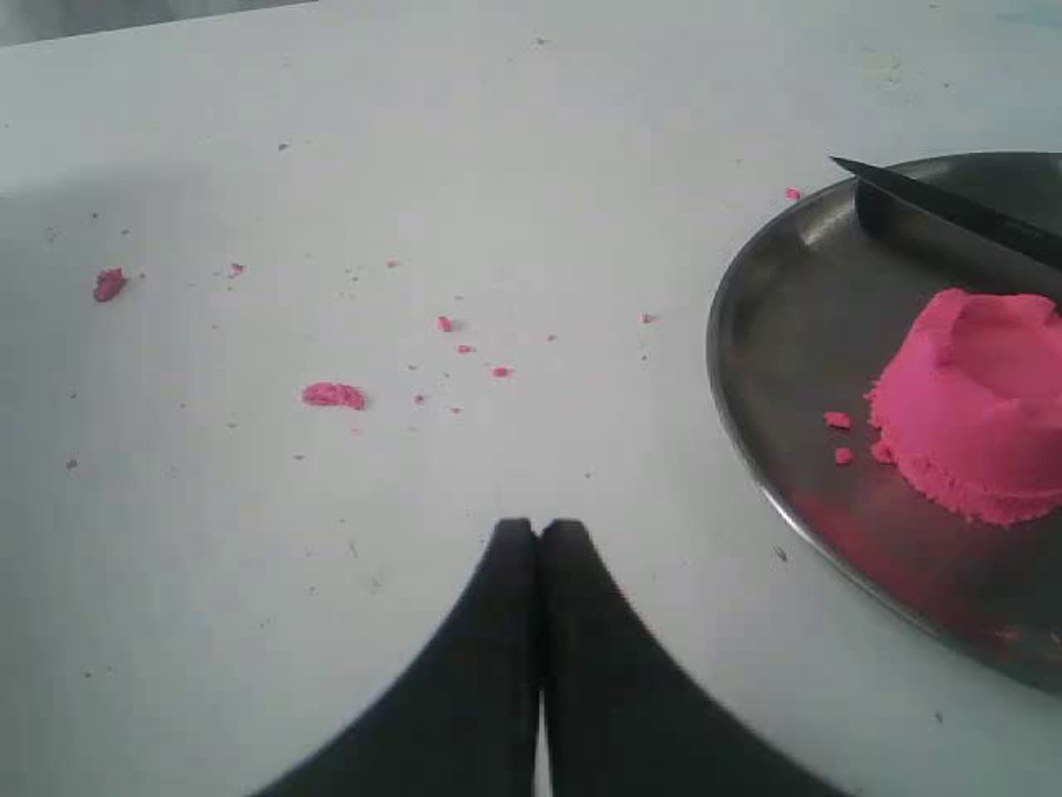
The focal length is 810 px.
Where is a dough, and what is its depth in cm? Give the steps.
Position in the image: (978, 404)
Edge pixels: (964, 291), (964, 517)
Apparent size = 517 - 291 = 226 px
Real size ≈ 7.5 cm
Depth = focal length × real size / apparent size = 810 × 7.5 / 226 = 26.9 cm
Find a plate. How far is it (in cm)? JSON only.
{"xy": [755, 417], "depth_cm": 29.6}
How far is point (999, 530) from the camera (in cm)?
25.7
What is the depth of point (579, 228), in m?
0.396
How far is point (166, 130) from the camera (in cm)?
51.9
